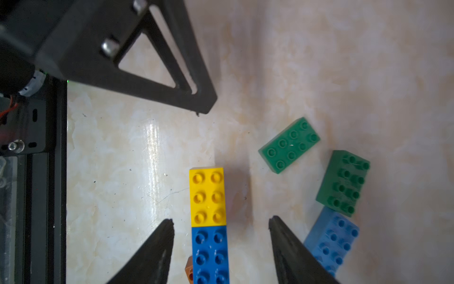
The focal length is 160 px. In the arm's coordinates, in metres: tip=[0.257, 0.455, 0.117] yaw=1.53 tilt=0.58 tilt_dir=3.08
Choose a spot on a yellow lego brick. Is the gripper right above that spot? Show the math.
Yellow lego brick: pixel (207, 191)
Where the gripper would land: (222, 205)
Error right in the image ≈ -0.013 m
Error up in the image ≈ 0.010 m
Image right, in the arm's axes = (cos(yaw), sin(yaw)) = (cos(1.53), sin(1.53)) = (0.041, 0.999)
Image up, in the arm's axes = (-sin(yaw), cos(yaw)) = (-0.999, 0.041)
Move = error right · image right + error up · image up = -0.013 · (0.041, 0.999) + 0.010 · (-0.999, 0.041) = (-0.011, -0.013) m
Target = tip + move = (0.257, 0.455) + (-0.011, -0.013) = (0.246, 0.442) m
Distance to move = √((-0.011)² + (-0.013)²) = 0.017 m
Lined up (within 0.02 m)? 0.017 < 0.02, so yes
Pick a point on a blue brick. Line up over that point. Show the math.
Blue brick: pixel (210, 255)
Where the gripper would land: (222, 205)
Error right in the image ≈ -0.010 m
Error up in the image ≈ -0.040 m
Image right, in the arm's axes = (cos(yaw), sin(yaw)) = (cos(1.53), sin(1.53)) = (0.041, 0.999)
Image up, in the arm's axes = (-sin(yaw), cos(yaw)) = (-0.999, 0.041)
Move = error right · image right + error up · image up = -0.010 · (0.041, 0.999) + (-0.040) · (-0.999, 0.041) = (0.040, -0.012) m
Target = tip + move = (0.257, 0.455) + (0.040, -0.012) = (0.297, 0.443) m
Distance to move = √(0.040² + (-0.012)²) = 0.042 m
Already lined up (within 0.02 m)? 0.042 ≥ 0.02, so no
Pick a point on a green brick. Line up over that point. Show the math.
Green brick: pixel (298, 137)
Where the gripper would land: (222, 205)
Error right in the image ≈ 0.089 m
Error up in the image ≈ 0.062 m
Image right, in the arm's axes = (cos(yaw), sin(yaw)) = (cos(1.53), sin(1.53)) = (0.041, 0.999)
Image up, in the arm's axes = (-sin(yaw), cos(yaw)) = (-0.999, 0.041)
Move = error right · image right + error up · image up = 0.089 · (0.041, 0.999) + 0.062 · (-0.999, 0.041) = (-0.058, 0.091) m
Target = tip + move = (0.257, 0.455) + (-0.058, 0.091) = (0.199, 0.546) m
Distance to move = √((-0.058)² + 0.091²) = 0.108 m
Already lined up (within 0.02 m)? 0.108 ≥ 0.02, so no
